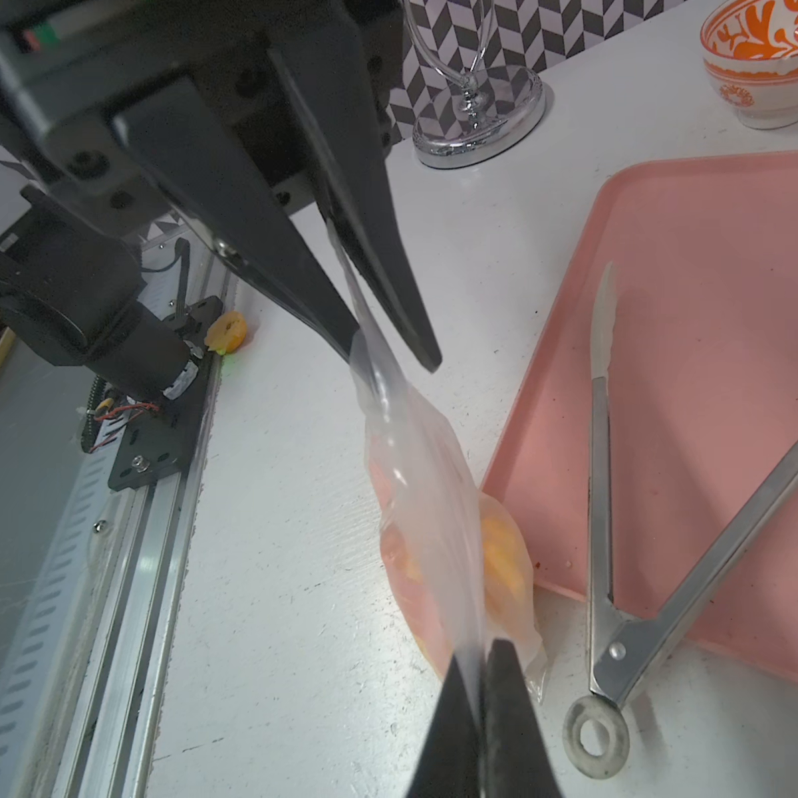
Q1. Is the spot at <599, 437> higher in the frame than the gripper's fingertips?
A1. Yes.

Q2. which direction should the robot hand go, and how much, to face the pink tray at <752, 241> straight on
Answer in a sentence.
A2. To center the pink tray at <752, 241> on the tool axis, the gripper moves 189 mm to the right and 54 mm up.

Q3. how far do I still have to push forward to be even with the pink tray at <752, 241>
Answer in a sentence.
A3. The approach depth from the fingertips to the pink tray at <752, 241> is about 246 mm.

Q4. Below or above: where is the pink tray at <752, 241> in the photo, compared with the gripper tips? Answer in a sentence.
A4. In the photo, the pink tray at <752, 241> is above the gripper tips.

